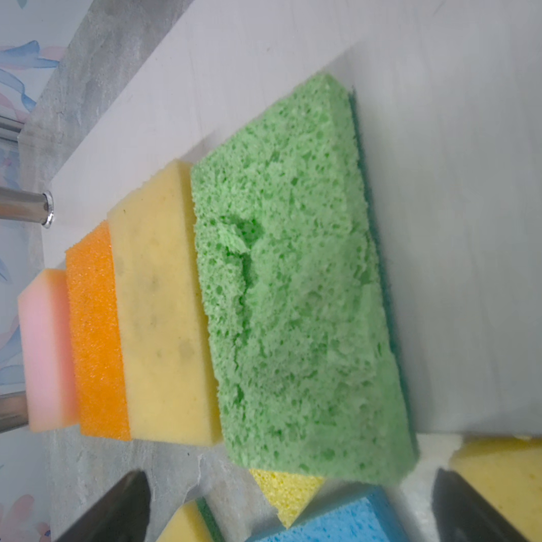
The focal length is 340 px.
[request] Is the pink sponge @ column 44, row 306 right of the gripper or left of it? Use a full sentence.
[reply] With the gripper as reference, the pink sponge @ column 44, row 306 sits to the left.
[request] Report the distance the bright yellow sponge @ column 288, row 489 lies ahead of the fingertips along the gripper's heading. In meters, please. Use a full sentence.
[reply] Looking down the gripper's axis, the fingertips are behind the bright yellow sponge @ column 288, row 489 by 0.074 meters.
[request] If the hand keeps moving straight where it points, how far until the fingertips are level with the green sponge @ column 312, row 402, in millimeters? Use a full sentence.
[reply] The axial distance from the jaws to the green sponge @ column 312, row 402 is 24 millimeters.
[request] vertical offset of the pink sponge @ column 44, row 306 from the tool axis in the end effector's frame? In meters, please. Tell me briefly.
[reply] It's 0.024 meters down.
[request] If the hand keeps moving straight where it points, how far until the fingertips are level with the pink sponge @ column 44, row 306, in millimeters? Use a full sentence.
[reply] Only counting the approach direction, the pink sponge @ column 44, row 306 is forward of the fingertip plane by 145 millimeters.
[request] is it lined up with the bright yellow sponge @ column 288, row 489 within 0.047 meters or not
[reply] no
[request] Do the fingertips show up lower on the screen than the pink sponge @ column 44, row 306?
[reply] Yes.
